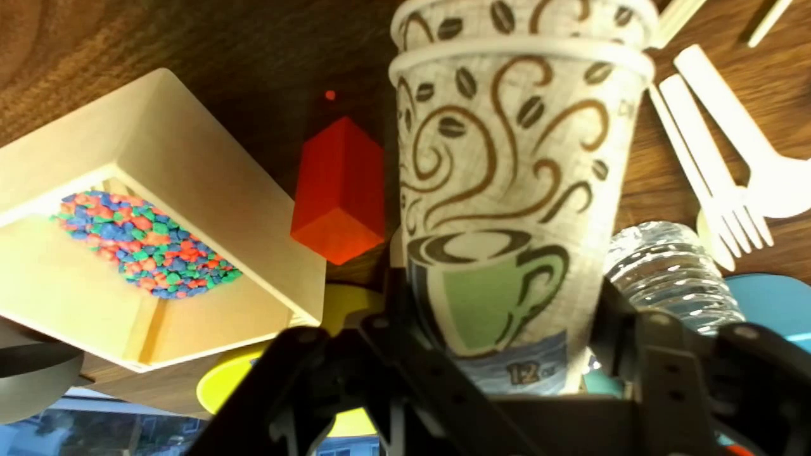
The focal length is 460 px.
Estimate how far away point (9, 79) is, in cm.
19.8
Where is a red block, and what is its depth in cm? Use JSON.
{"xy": [339, 219], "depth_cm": 18.0}
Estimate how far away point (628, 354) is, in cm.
12.6
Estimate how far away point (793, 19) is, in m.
0.19
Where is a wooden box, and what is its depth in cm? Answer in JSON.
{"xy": [142, 144], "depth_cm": 16.8}
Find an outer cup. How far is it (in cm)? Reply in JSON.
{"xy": [516, 105], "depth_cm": 11.2}
